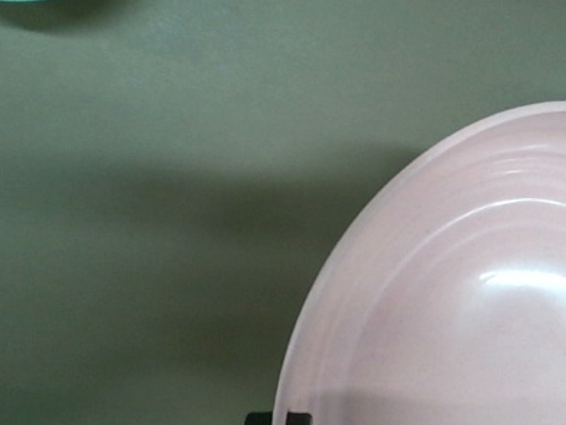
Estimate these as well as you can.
quick check: the point at (520, 38) or the point at (503, 262) closer to cam?
(A) the point at (520, 38) (B) the point at (503, 262)
B
quick check: the point at (367, 402) or the point at (262, 301) closer to cam?
(A) the point at (367, 402) (B) the point at (262, 301)
A
quick check: the point at (379, 346) or the point at (81, 152) closer to cam?
(A) the point at (379, 346) (B) the point at (81, 152)
A
Work out how far the point at (324, 421) is from the camera's viewpoint.
(A) 35.3 centimetres (B) 16.5 centimetres
B
Please determine how far apart the point at (367, 402) and the point at (324, 421) are.
1.6 centimetres
Calculate the distance from the point at (379, 346) to the point at (503, 262).
(A) 3.4 centimetres (B) 7.7 centimetres (C) 5.1 centimetres
C
